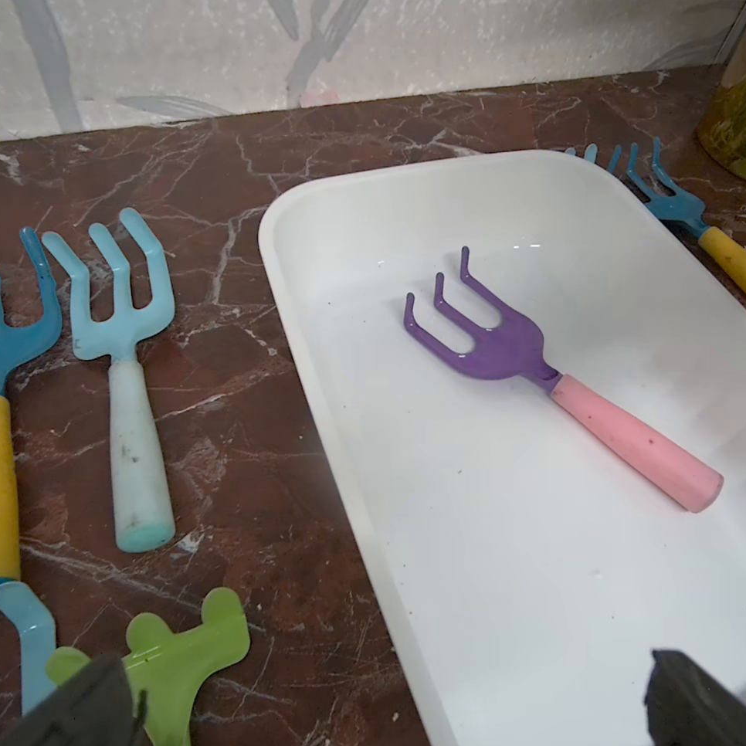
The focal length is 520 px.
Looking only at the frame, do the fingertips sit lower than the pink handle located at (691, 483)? Yes.
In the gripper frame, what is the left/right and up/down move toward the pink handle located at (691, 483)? Shift 166 mm right and 85 mm down.
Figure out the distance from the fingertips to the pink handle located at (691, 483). It's 251 mm.
